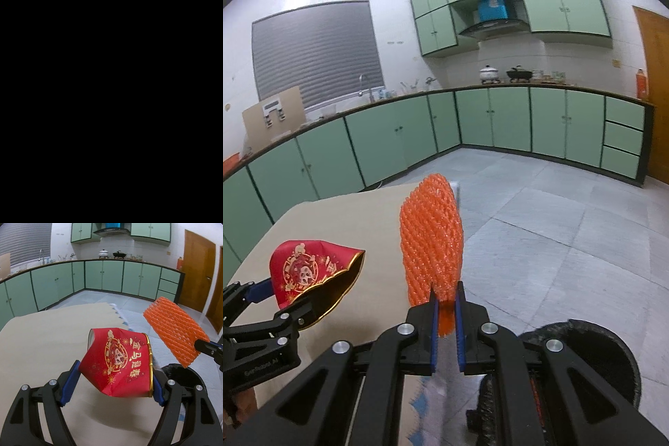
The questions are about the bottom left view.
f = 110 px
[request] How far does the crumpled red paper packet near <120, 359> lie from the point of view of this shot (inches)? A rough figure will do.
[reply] 4 in or so.
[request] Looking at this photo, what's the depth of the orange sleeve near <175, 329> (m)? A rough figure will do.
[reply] Its depth is about 0.15 m.
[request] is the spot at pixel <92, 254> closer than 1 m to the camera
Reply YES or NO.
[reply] NO
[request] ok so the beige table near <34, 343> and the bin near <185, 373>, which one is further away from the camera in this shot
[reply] The bin lies farther out.
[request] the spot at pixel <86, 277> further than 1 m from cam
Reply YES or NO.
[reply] YES
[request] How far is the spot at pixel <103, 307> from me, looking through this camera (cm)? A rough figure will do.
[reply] Depth: 41 cm.
